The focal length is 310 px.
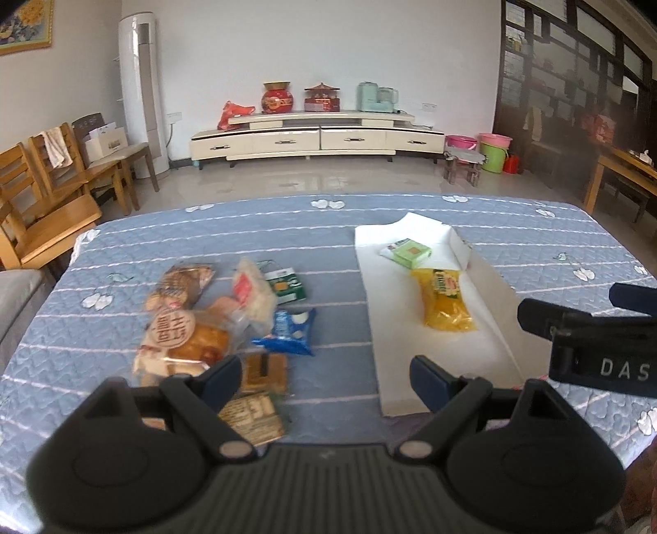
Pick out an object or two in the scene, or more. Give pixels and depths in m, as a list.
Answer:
- yellow packet (446, 302): 0.305 m
- round bread pack (181, 335): 0.253 m
- green carton (286, 284): 0.354 m
- low cream TV cabinet (316, 138): 2.231 m
- blue wrapper (290, 331): 0.294 m
- shallow white box (399, 335): 0.319 m

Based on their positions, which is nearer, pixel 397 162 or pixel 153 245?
pixel 153 245

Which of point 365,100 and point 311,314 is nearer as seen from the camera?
point 311,314

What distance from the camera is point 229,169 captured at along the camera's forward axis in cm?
232.1

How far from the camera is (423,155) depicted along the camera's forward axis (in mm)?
2476

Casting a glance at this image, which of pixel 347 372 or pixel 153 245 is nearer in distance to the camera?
pixel 347 372

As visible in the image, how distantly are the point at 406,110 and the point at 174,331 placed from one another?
2713 mm

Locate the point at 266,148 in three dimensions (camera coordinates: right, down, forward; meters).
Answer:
(-0.480, -1.115, 2.251)

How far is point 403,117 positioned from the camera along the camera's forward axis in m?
2.202

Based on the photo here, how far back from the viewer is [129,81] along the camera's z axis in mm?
1645

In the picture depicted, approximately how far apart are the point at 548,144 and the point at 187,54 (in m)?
3.441

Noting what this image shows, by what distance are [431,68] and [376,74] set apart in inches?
19.72

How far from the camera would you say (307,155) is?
2.447 meters

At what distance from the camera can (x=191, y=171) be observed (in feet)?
7.592

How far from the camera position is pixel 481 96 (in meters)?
2.177

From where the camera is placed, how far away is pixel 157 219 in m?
0.549

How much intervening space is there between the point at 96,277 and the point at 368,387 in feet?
1.474

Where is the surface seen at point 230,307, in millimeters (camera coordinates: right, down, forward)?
(-105, 21, 325)
